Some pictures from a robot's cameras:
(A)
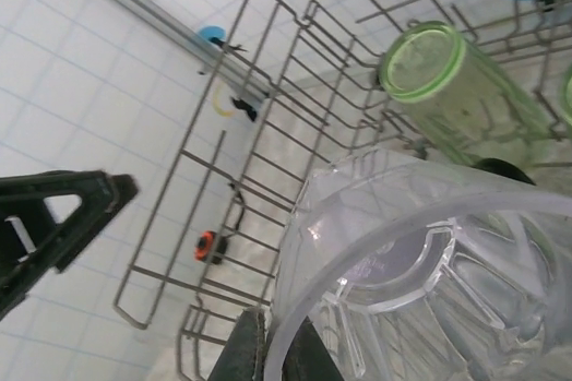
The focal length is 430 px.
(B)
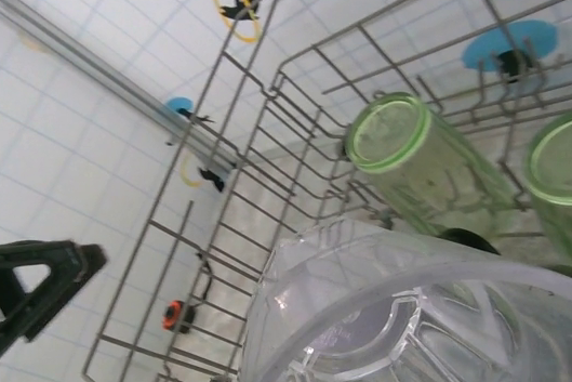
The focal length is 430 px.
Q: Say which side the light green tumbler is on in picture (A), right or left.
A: right
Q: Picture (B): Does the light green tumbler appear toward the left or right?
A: right
